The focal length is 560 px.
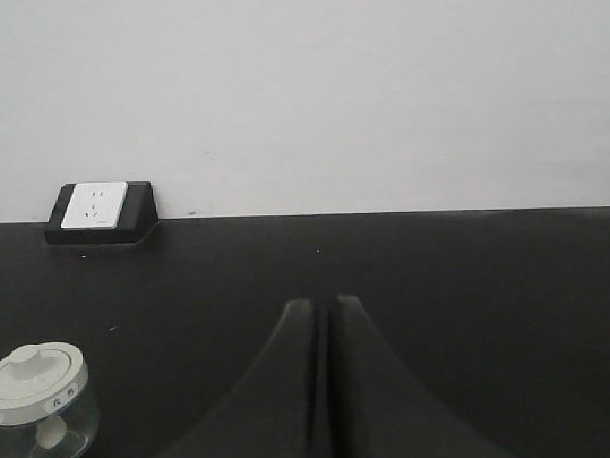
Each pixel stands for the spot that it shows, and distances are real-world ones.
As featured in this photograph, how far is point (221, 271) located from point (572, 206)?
0.55 metres

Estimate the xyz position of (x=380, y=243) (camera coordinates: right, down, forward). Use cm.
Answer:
(11.0, 2.0, 79.7)

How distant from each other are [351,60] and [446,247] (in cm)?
30.0

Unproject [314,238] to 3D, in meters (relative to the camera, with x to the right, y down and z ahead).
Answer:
(0.015, 0.014, 0.826)

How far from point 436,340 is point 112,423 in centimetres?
32.8

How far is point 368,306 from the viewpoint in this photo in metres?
0.66

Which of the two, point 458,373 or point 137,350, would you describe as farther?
point 137,350

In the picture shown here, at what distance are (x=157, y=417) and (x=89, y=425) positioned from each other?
0.06 metres

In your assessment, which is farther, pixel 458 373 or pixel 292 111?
pixel 292 111

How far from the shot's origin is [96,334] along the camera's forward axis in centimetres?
65.6

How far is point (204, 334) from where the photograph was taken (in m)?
0.64

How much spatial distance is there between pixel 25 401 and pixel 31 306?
31.5 centimetres

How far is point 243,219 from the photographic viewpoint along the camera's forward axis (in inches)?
36.05

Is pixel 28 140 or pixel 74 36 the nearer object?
pixel 74 36

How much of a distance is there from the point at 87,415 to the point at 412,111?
0.58 m

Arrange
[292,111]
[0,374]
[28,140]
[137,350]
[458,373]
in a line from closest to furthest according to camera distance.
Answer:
[0,374] < [458,373] < [137,350] < [292,111] < [28,140]

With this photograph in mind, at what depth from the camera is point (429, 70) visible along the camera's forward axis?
0.79 m

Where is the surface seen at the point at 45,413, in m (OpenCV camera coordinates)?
(-0.200, 0.142, 0.445)

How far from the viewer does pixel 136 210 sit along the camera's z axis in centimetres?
87.8

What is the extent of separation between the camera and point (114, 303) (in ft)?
2.34

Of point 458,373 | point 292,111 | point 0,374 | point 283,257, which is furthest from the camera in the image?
point 292,111

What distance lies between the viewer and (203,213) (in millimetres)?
937

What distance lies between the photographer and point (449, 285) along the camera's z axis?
0.68m
